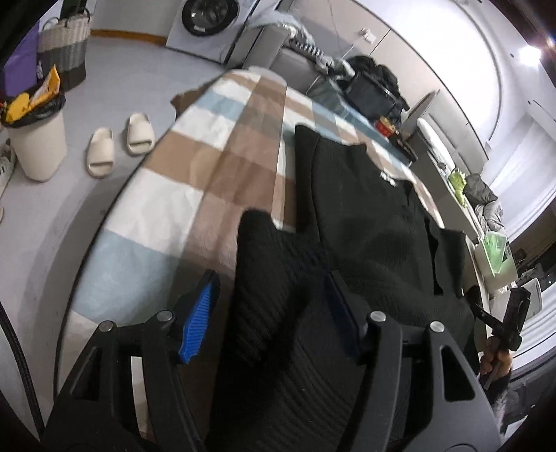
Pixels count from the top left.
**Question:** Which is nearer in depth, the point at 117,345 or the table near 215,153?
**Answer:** point at 117,345

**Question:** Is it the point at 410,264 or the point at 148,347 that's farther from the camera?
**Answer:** point at 410,264

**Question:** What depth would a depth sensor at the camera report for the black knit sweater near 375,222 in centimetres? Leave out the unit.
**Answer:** 26.7

